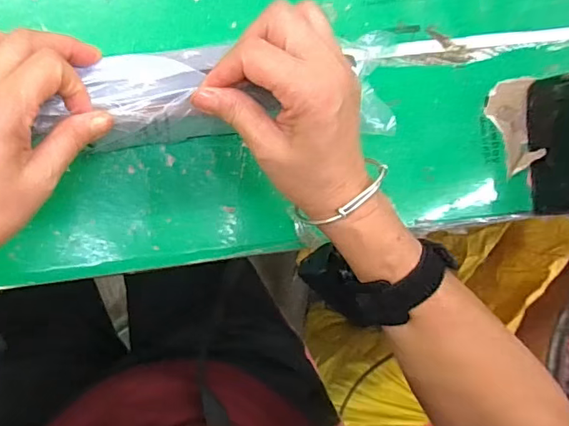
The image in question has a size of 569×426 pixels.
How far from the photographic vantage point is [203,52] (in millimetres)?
330

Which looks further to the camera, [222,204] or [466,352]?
[222,204]

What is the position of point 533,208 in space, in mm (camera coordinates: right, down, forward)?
(211, 0, 481)

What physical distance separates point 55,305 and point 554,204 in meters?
0.496

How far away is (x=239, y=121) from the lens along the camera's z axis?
0.311 meters

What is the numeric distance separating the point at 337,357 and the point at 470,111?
54.8 cm

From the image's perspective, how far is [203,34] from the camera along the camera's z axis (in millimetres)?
394

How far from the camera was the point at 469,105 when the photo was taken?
463 millimetres

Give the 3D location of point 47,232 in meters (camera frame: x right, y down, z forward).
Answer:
(-0.191, 0.015, 0.357)

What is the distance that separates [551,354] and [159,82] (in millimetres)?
629

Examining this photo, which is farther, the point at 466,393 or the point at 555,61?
the point at 555,61

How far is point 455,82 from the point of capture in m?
0.460

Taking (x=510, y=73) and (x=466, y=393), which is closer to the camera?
(x=466, y=393)

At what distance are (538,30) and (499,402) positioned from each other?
12.85 inches

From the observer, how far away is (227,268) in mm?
502

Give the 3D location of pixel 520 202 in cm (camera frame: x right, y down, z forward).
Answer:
(19.8, -0.6, 47.5)

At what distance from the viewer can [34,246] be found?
353mm

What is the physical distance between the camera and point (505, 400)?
32.3 centimetres

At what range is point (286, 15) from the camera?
0.297m

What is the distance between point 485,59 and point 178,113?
28.2cm

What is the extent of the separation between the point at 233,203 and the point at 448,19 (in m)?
0.239

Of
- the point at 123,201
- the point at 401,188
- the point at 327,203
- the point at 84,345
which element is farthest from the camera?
the point at 84,345

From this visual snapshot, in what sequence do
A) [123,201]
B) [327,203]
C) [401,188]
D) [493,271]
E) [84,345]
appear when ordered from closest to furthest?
[327,203], [123,201], [401,188], [84,345], [493,271]
